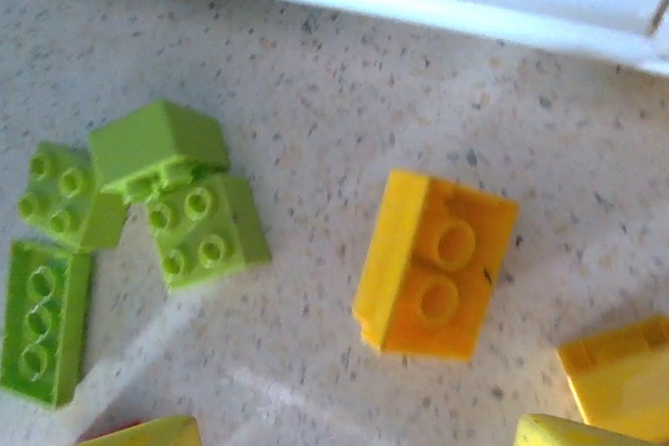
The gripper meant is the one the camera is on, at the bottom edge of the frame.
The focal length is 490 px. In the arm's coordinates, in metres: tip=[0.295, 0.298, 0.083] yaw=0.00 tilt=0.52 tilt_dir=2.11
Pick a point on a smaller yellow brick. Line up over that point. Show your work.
Smaller yellow brick: pixel (642, 379)
Going straight down, the gripper lands at: (416, 359)
Error right in the image ≈ 0.058 m
Error up in the image ≈ 0.006 m (measured in the arm's xy plane; from this camera angle, the point appears below the landing spot)
Image right, in the arm's axes = (cos(yaw), sin(yaw)) = (cos(0.00), sin(0.00)) = (1.000, 0.000)
Image up, in the arm's axes = (-sin(yaw), cos(yaw)) = (0.000, 1.000)
Move = error right × image right + error up × image up = 0.058 × (1.000, 0.000) + 0.006 × (0.000, 1.000) = (0.058, 0.006) m
Goal = tip + move = (0.295, 0.298) + (0.058, 0.006) = (0.353, 0.304) m
Distance to move = √(0.058² + 0.006²) = 0.058 m
Lined up before moving (within 0.02 m)? 0.058 ≥ 0.02, so no
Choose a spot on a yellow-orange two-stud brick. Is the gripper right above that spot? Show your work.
Yellow-orange two-stud brick: pixel (434, 266)
Going straight down, the gripper lands at: (416, 359)
Error right in the image ≈ 0.009 m
Error up in the image ≈ 0.032 m
Image right, in the arm's axes = (cos(yaw), sin(yaw)) = (cos(0.00), sin(0.00)) = (1.000, 0.000)
Image up, in the arm's axes = (-sin(yaw), cos(yaw)) = (0.000, 1.000)
Move = error right × image right + error up × image up = 0.009 × (1.000, 0.000) + 0.032 × (0.000, 1.000) = (0.009, 0.032) m
Goal = tip + move = (0.295, 0.298) + (0.009, 0.032) = (0.304, 0.330) m
Distance to move = √(0.009² + 0.032²) = 0.033 m
Lined up (within 0.02 m)? 0.033 ≥ 0.02, so no
